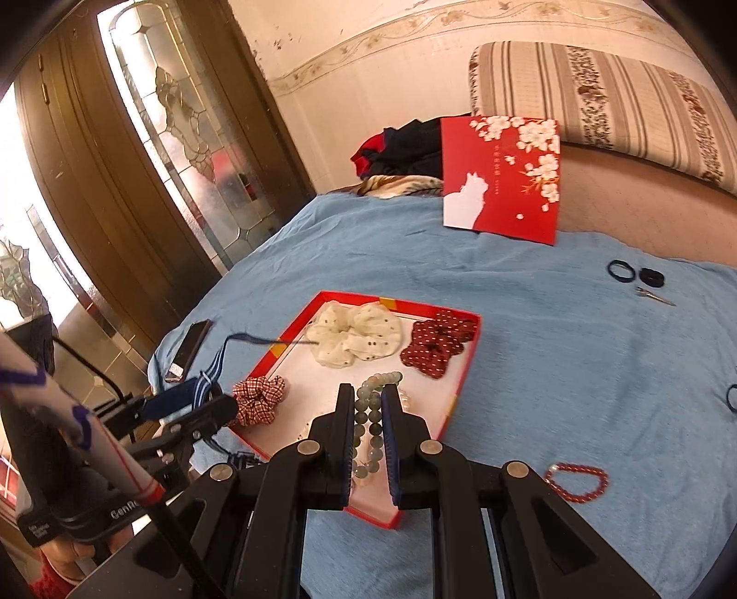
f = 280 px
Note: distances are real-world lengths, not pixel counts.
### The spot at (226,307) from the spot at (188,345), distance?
about 12.4 centimeters

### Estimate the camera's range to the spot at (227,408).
about 15.8 centimeters

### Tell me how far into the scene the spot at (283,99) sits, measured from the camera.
about 92.7 centimeters

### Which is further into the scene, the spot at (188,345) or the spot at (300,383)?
the spot at (188,345)

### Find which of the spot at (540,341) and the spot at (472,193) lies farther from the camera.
the spot at (472,193)

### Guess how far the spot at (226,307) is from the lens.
about 58.2 centimeters

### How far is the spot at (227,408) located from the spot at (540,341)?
about 33.7 centimeters

